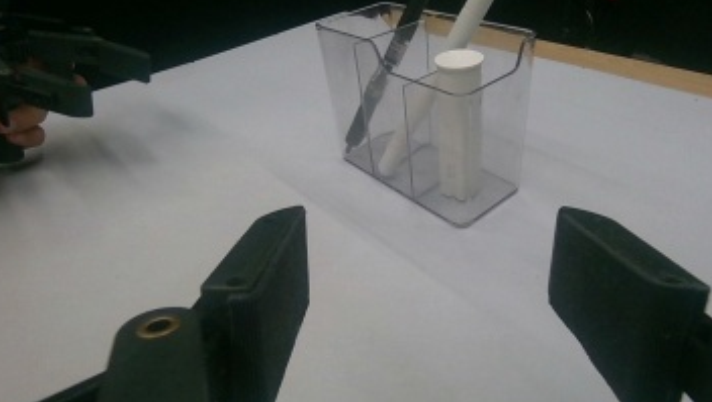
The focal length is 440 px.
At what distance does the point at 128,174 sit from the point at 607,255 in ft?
1.22

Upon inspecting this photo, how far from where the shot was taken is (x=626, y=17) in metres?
1.88

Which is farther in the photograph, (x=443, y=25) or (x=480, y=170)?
(x=443, y=25)

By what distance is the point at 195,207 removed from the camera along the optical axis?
0.32 m

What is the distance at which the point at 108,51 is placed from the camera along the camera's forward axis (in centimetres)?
37.6

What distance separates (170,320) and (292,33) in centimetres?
64.2

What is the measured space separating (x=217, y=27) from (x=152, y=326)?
34.46 inches

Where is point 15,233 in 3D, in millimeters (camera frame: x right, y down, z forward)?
(-238, 23, 321)

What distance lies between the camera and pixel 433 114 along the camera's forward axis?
0.23 meters

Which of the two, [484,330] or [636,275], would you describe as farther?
[484,330]

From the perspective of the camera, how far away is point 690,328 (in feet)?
0.21

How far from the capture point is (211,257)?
271 millimetres

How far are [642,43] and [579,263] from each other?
2.23 meters

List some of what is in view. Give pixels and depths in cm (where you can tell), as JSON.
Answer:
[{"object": "holder", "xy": [500, 128], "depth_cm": 23.9}, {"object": "pen", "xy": [389, 59]}]

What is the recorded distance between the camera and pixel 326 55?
11.25 inches

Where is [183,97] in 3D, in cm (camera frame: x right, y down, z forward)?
(-18.7, -11.2, 49.1)

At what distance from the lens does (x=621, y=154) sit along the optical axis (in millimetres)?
301

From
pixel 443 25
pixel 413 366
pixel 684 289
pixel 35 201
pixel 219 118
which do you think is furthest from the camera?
pixel 219 118
